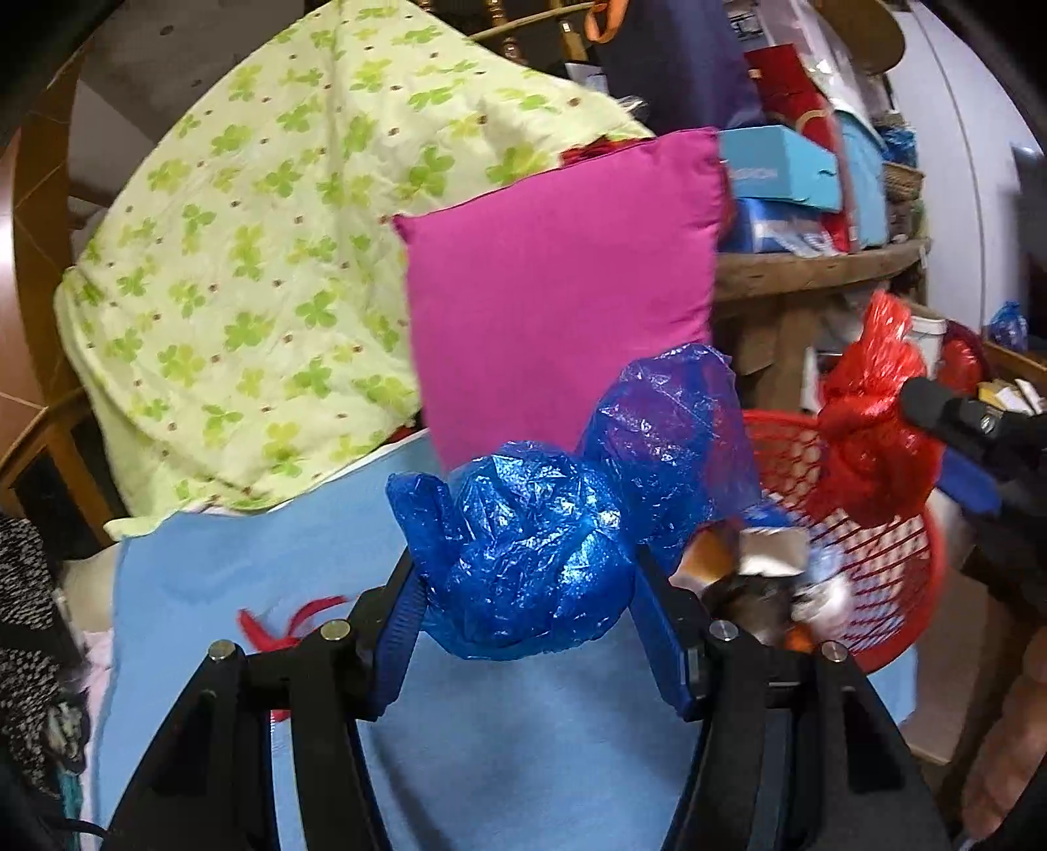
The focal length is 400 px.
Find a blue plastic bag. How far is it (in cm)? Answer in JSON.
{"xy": [521, 550], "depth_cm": 9.6}
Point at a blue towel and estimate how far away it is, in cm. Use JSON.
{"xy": [565, 751], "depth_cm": 23.0}
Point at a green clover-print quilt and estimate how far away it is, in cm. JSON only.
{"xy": [234, 311], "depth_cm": 74.8}
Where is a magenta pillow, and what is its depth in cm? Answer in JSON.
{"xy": [547, 282], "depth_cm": 32.4}
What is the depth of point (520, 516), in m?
0.099
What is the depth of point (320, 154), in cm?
71.2
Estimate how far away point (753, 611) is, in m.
0.219
